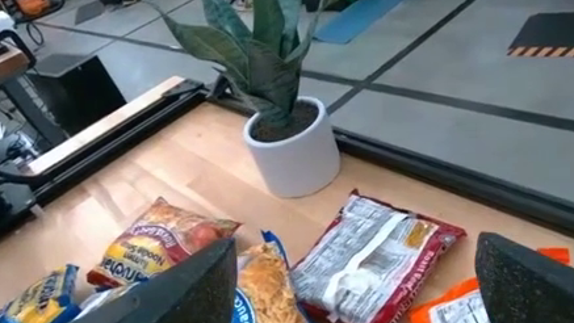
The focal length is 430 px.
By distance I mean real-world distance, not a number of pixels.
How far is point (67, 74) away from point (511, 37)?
8.243 feet

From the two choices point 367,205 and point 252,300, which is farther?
point 367,205

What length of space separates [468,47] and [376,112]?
29.78 inches

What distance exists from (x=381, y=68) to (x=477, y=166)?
1117mm

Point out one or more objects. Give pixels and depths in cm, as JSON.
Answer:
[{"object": "red-and-silver packet", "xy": [372, 267], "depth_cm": 32.8}]

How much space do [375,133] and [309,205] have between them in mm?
1694

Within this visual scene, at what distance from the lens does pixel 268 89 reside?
0.417m

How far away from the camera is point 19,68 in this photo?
1813 millimetres

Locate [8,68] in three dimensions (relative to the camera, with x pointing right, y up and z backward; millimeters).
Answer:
(-1102, 365, -1780)

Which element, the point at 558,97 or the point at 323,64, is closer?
the point at 558,97

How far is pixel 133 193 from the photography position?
60.5 centimetres

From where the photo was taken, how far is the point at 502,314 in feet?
0.295

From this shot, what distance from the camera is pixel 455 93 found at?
2140mm

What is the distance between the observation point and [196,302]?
77 mm

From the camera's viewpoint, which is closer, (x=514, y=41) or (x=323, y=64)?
(x=514, y=41)

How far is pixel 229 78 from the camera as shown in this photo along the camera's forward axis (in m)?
0.418

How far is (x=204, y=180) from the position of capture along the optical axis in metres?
0.571

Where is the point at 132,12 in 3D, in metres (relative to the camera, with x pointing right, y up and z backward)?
(-1.841, 1.777, -5.320)
